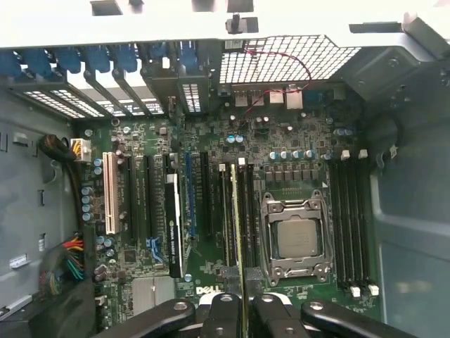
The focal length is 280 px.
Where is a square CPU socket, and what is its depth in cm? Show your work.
Position in the image: (296, 234)
Endpoints: (296, 219), (298, 257)
Span in the image = √((298 - 296)² + (257 - 219)²) = 38 px
Real span ≈ 4.1 cm
Depth = focal length · real span / span in the image = 280 · 4.1 / 38 = 30.2 cm
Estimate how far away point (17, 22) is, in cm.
15.8
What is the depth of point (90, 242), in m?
0.285
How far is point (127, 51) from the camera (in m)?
0.186
